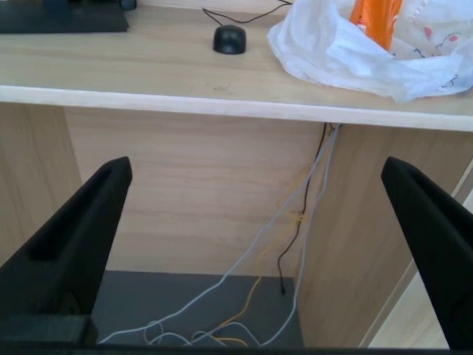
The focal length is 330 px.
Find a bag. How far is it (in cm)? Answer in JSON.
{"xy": [330, 55], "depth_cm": 34.3}
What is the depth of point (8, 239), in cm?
69.5
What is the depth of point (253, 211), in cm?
107.9
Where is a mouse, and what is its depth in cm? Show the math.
Pixel: (229, 37)
Opposite edges: (213, 40), (246, 40)
Apparent size = 246 - 213 = 33 px
Real size ≈ 4.9 cm
Distance = focal length * real size / apparent size = 330 * 4.9 / 33 = 49.0 cm
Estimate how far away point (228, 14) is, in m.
0.70
